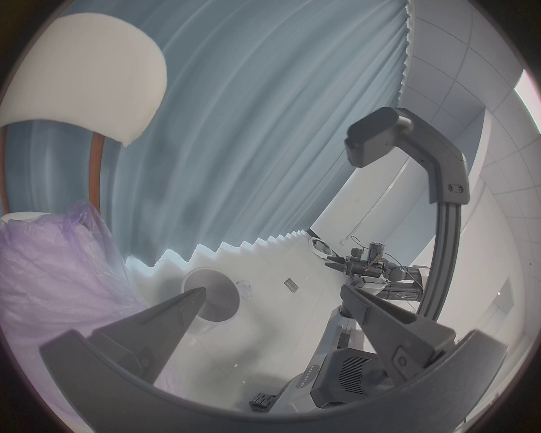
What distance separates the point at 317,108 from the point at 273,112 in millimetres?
338

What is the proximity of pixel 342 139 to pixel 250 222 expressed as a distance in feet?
3.400

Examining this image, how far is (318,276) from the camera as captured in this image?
4.884ft

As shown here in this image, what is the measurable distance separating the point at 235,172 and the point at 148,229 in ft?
1.393

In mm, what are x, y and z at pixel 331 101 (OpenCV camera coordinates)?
(347, -660, 659)

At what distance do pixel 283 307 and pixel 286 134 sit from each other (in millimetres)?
1044

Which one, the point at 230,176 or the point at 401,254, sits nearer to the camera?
the point at 230,176

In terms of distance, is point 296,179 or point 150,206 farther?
point 296,179

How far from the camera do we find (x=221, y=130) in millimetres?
461

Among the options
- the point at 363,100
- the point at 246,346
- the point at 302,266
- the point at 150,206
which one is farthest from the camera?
the point at 302,266

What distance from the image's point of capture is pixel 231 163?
536 millimetres

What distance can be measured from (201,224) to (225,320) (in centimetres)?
42.2

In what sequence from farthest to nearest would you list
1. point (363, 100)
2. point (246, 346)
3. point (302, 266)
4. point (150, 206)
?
point (302, 266), point (363, 100), point (246, 346), point (150, 206)

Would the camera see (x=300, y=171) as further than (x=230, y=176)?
Yes

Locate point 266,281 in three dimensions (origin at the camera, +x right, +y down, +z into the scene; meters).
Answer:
(-0.032, 0.479, 1.035)

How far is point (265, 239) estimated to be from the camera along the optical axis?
145.9 centimetres

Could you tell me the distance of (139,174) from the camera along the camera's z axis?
0.380 metres

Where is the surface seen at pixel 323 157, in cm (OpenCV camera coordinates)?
(42.8, -47.4, 108.2)

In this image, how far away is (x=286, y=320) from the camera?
0.805m

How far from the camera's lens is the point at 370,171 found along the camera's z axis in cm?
197.2

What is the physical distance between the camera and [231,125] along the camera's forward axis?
0.462m

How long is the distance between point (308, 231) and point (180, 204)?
7.076ft

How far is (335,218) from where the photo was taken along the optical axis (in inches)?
89.50
